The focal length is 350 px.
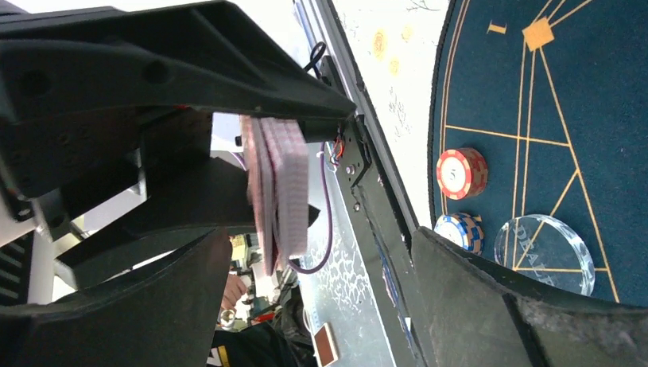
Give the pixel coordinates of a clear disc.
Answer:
(547, 244)

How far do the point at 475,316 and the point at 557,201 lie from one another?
16.8 centimetres

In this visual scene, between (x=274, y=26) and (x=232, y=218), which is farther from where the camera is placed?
(x=274, y=26)

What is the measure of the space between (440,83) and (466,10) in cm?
5.8

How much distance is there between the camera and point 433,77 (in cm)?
30.4

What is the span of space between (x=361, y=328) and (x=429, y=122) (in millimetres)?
361

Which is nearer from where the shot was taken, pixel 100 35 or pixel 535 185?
pixel 100 35

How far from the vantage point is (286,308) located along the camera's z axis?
1077 mm

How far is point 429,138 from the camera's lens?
1.054 ft

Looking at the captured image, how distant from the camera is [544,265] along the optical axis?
0.22 metres

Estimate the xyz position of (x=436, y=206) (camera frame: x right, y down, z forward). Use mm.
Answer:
(106, 22, 324)

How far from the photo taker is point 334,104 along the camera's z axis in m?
0.15

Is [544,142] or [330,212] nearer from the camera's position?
[544,142]

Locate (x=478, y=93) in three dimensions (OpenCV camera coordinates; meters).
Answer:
(0.116, -0.068, 0.260)

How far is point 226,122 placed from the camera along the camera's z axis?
435 mm

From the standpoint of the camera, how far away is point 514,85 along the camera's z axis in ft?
0.75

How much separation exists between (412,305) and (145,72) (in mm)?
367

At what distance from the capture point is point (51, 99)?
0.324 ft
